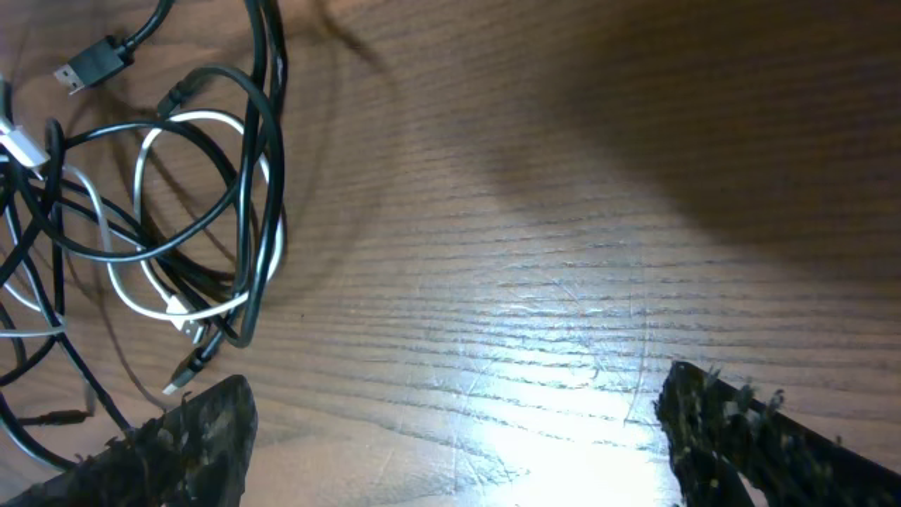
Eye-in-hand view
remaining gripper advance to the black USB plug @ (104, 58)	6.6 in
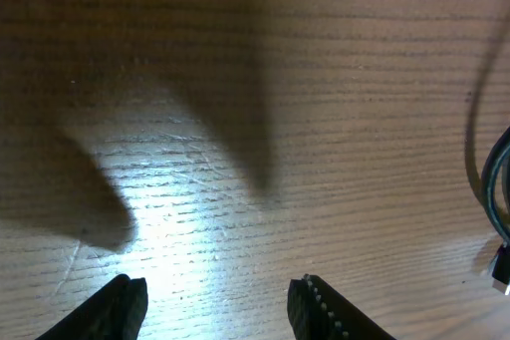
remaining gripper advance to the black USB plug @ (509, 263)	2.7 in
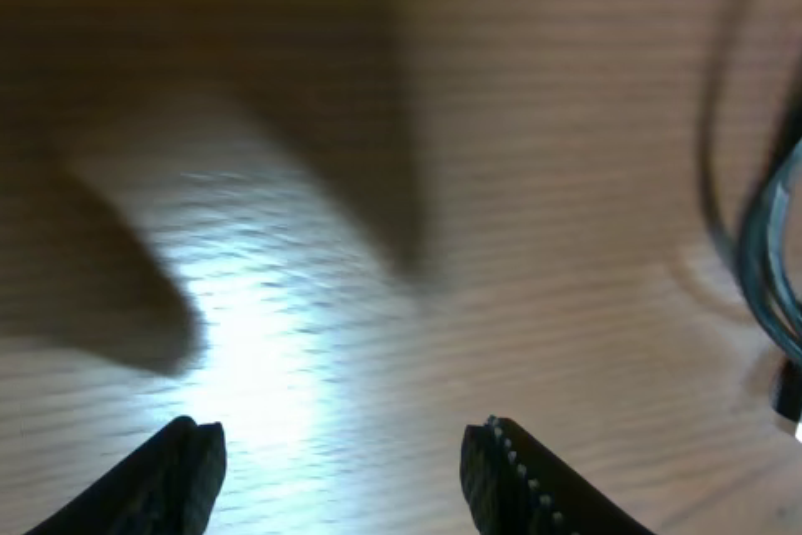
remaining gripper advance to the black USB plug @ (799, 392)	2.9 in
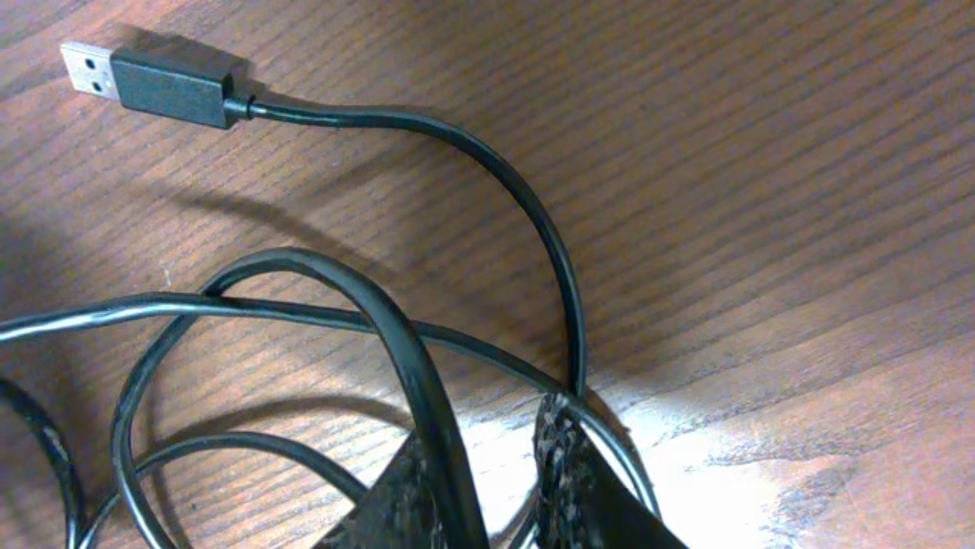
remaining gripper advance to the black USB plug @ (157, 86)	2.5 in
